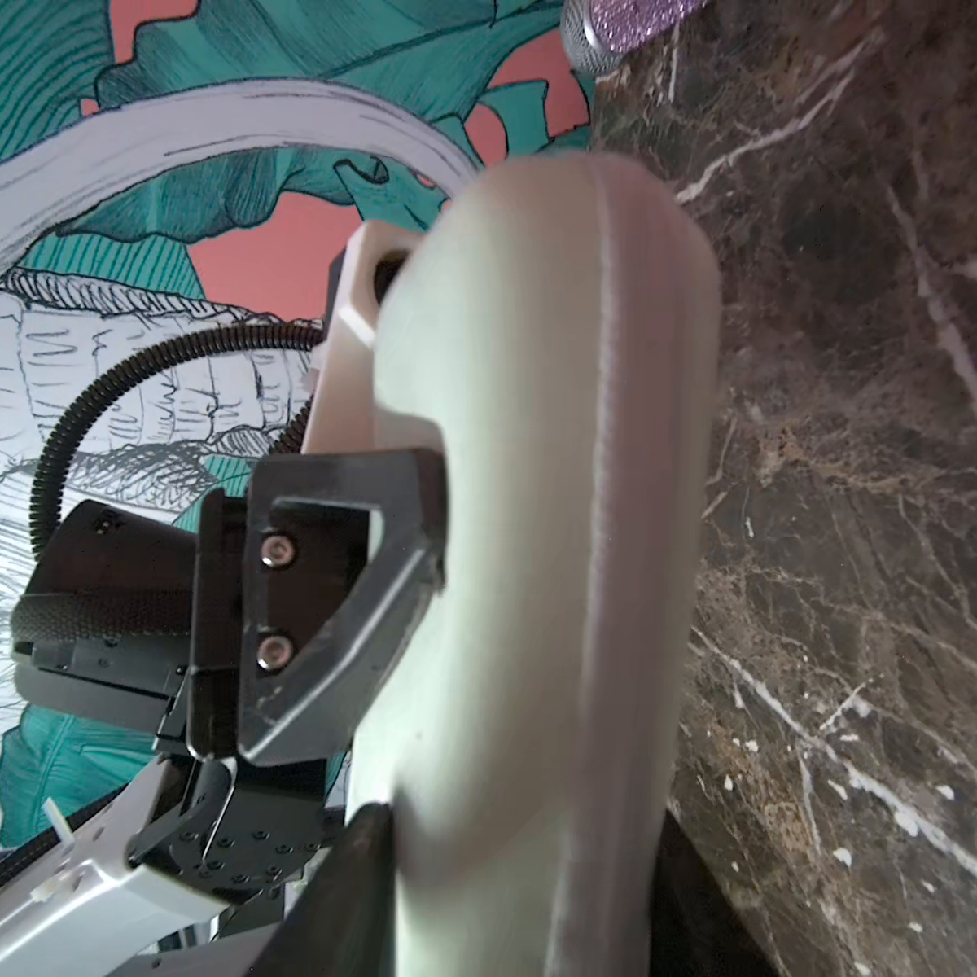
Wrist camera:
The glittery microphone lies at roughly 12.7 inches from the camera.
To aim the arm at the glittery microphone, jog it 2.1 inches right and 6.8 inches up.
